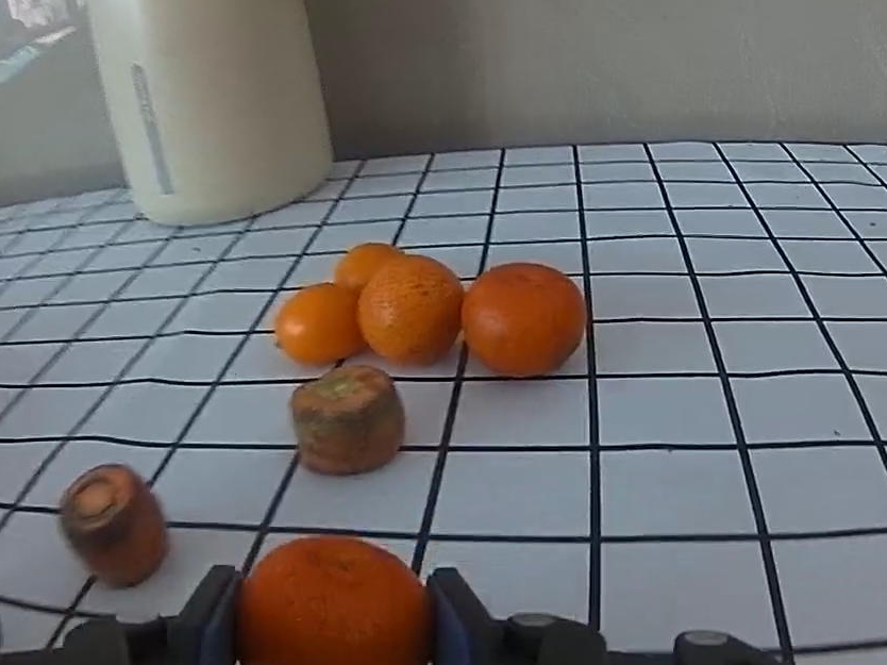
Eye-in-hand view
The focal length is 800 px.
1. How wide must the gripper open to fit around the brown fruit located at <351, 421> (centimetres)? Answer in JSON.
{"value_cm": 3.3}
2. Give the depth of the cream thermos jug relative to the camera. Give it in centimetres. Answer in JSON.
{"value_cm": 40.7}
